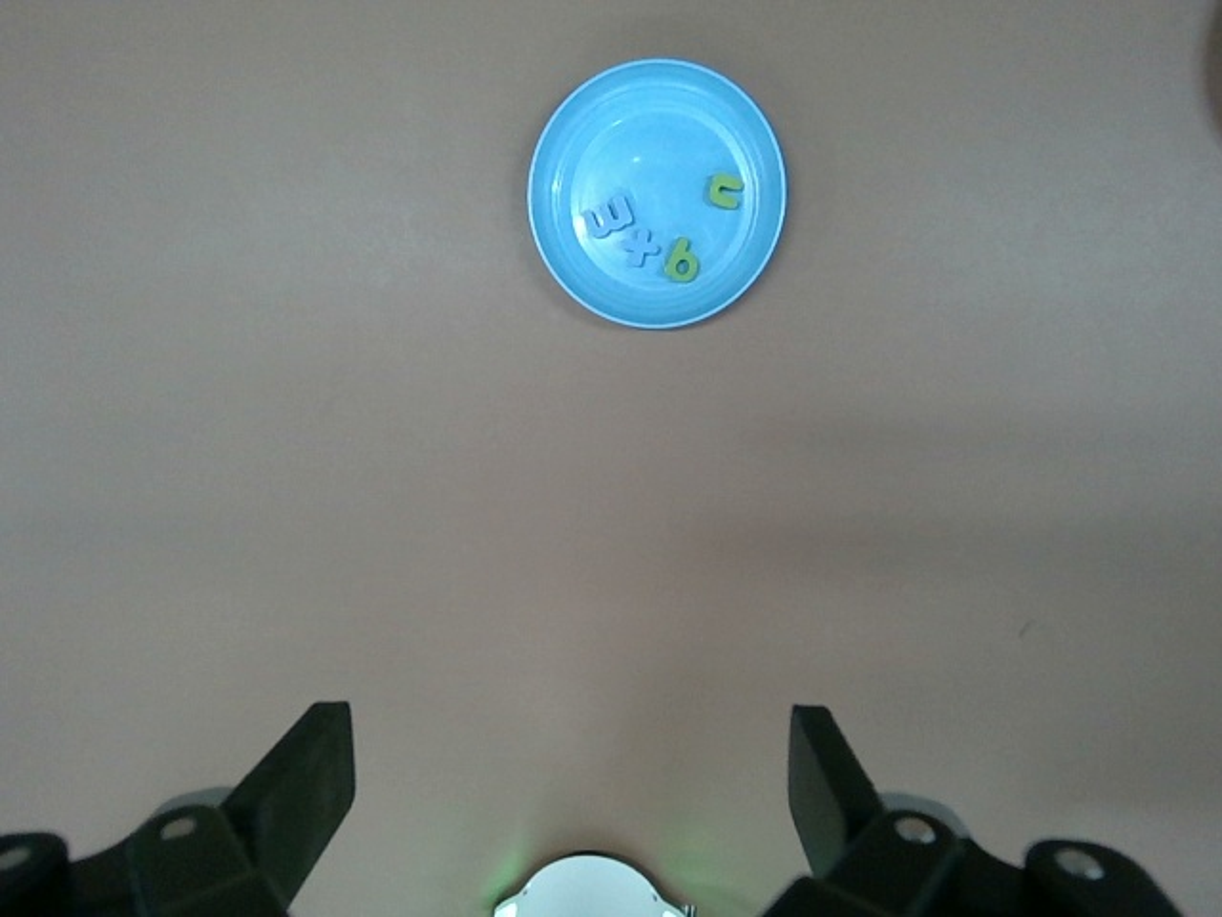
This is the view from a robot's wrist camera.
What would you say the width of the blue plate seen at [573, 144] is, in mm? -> Approximately 202 millimetres.
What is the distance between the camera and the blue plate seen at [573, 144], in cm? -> It's about 57.8 centimetres away.
